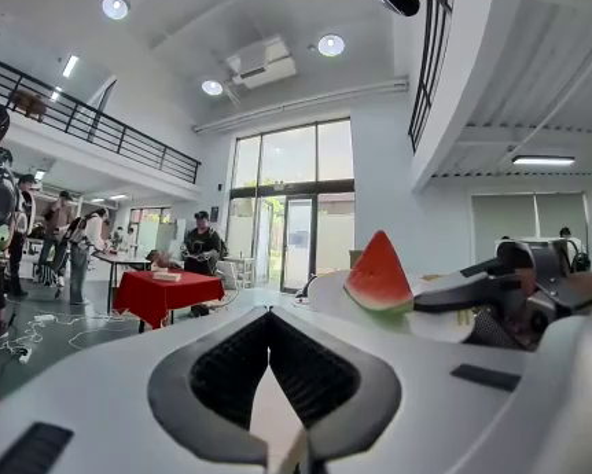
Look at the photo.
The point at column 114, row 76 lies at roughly 300.1 centimetres from the camera.
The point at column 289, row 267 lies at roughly 521.1 centimetres from the camera.
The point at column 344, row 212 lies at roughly 480.0 centimetres from the camera.
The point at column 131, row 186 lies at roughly 437.5 centimetres from the camera.
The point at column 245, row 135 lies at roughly 567.7 centimetres from the camera.
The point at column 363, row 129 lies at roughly 443.0 centimetres from the camera.
